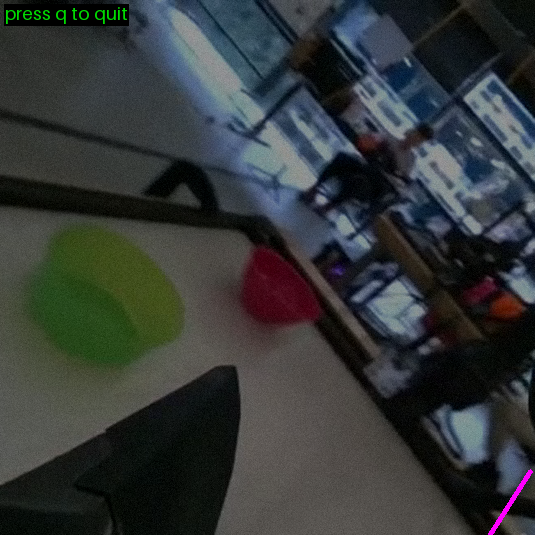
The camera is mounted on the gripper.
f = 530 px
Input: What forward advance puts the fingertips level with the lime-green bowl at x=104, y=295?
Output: The forward distance from the fingertips along the gripper's axis to the lime-green bowl at x=104, y=295 is 11.6 in.
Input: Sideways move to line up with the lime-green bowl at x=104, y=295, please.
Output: The sideways correction needed to align the end effector with the lime-green bowl at x=104, y=295 is 7.7 in to the left.
